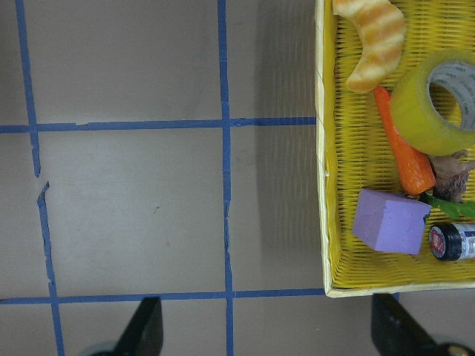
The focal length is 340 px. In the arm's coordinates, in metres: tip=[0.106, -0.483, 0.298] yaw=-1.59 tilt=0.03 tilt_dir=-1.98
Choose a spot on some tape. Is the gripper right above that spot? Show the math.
Tape: pixel (449, 68)
Spot straight below the gripper: (243, 197)
Offset right in the image ≈ 0.233 m
Offset up in the image ≈ 0.148 m
Image right, in the arm's axes = (cos(yaw), sin(yaw)) = (cos(-1.59), sin(-1.59)) = (-0.019, -1.000)
Image up, in the arm's axes = (-sin(yaw), cos(yaw)) = (1.000, -0.019)
Move = offset right × image right + offset up × image up = 0.233 × (-0.019, -1.000) + 0.148 × (1.000, -0.019) = (0.144, -0.236) m
New position = tip + move = (0.106, -0.483) + (0.144, -0.236) = (0.250, -0.719) m
Distance to move = √(0.144² + (-0.236)²) = 0.276 m
Lined up (within 0.02 m)? 0.276 ≥ 0.02, so no
